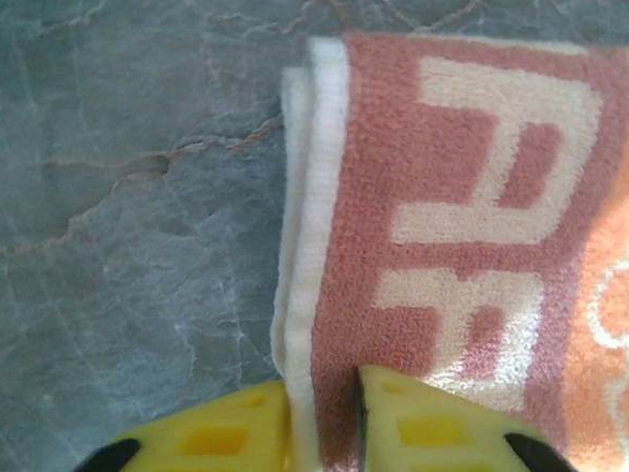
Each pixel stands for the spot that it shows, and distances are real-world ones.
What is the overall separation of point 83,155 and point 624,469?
150 millimetres

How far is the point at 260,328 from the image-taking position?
0.103 meters

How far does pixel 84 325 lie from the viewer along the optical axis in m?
0.094

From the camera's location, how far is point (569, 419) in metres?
0.101

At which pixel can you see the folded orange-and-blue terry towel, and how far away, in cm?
[493,189], 8.9 cm

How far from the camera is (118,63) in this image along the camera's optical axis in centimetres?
8.8

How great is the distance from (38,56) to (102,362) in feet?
0.218

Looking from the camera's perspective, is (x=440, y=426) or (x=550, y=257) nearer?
(x=440, y=426)

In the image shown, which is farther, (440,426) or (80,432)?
(80,432)

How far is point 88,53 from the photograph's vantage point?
8.7cm

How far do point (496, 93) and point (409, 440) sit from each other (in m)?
0.067

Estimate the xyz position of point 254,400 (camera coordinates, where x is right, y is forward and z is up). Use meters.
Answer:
(-0.011, 0.075, -0.029)

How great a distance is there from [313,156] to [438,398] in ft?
0.156

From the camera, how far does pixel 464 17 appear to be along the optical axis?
0.102m

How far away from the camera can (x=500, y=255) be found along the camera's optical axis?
9.3 centimetres

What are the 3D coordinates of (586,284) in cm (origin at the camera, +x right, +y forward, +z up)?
(6.4, 9.8, -1.1)

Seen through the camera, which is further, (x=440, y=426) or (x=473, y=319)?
(x=473, y=319)

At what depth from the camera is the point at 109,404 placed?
9.8cm
